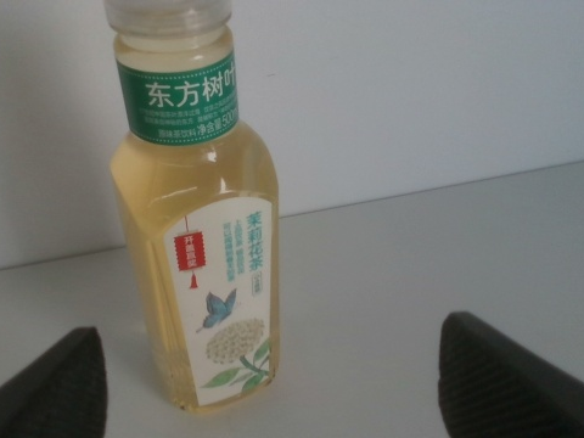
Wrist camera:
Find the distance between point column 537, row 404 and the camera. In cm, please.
Point column 537, row 404 sits about 8.4 cm away.
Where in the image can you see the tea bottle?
column 192, row 207
